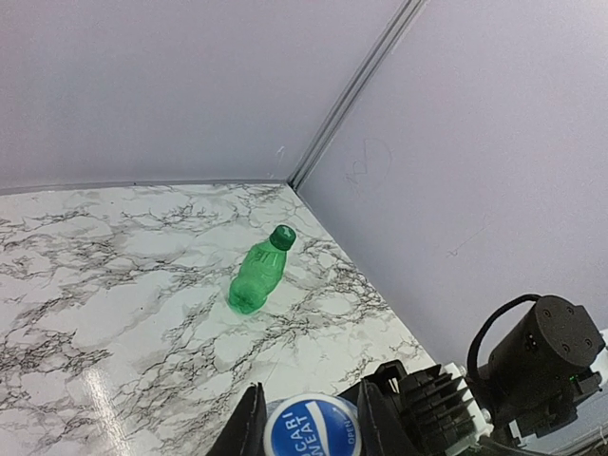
Q1. Which of these two is further from the camera: the blue cap @ column 312, row 429, the green bottle @ column 255, row 280? Format: JSON
A1. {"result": "green bottle"}

Q2. What distance is the point at column 158, row 40 from the camera at? [mm] No need to be exact. Format: JSON
A2. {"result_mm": 406}

Q3. Distance between the blue cap @ column 312, row 429 and the green bottle @ column 255, row 280 please
[mm] No need to be exact. Format: JSON
A3. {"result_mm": 373}

Q4. How much distance separates the camera from the point at column 222, row 305? [mm] No need to be exact. Format: JSON
A4. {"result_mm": 478}

